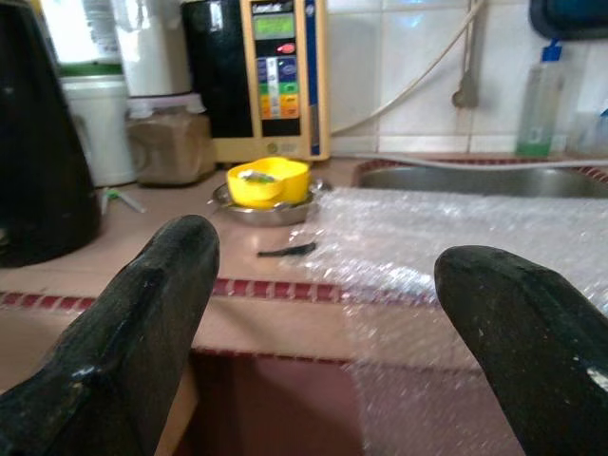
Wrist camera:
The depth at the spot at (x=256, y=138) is 695 mm.
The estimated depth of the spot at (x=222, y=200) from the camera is 498 mm.
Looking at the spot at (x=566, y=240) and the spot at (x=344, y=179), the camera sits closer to the spot at (x=566, y=240).
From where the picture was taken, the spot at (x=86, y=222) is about 443 mm away.
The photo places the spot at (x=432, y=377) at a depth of 345 mm.
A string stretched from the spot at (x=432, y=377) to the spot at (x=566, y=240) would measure 176 mm.
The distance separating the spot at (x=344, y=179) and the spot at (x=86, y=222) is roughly 397 mm.
